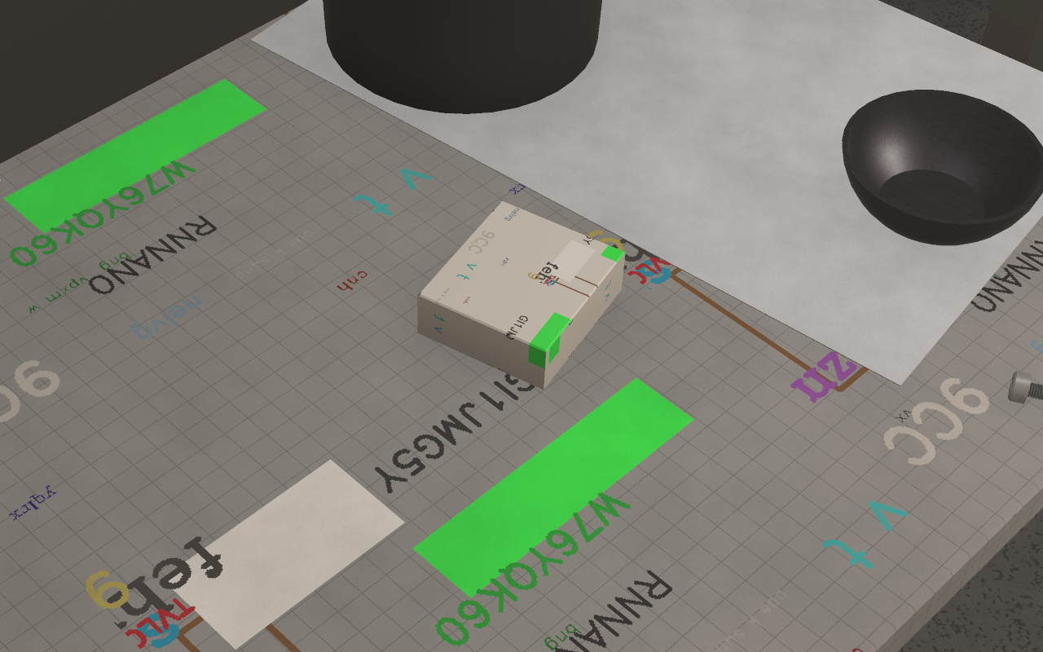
more remote of the surface at column 1040, row 59 and the box at pixel column 521, row 293	surface at column 1040, row 59
front-most of the surface at column 881, row 161, the surface at column 930, row 17	surface at column 881, row 161
the bowl at pixel column 942, row 165 range from camera (mm)	992
the surface at column 588, row 244 range from camera (mm)	907
the box at pixel column 521, row 293 → the bowl at pixel column 942, row 165 length (mm)	270
the surface at column 502, row 112 depth estimate (mm)	1021
the surface at column 976, row 209 z distance from camera (mm)	971
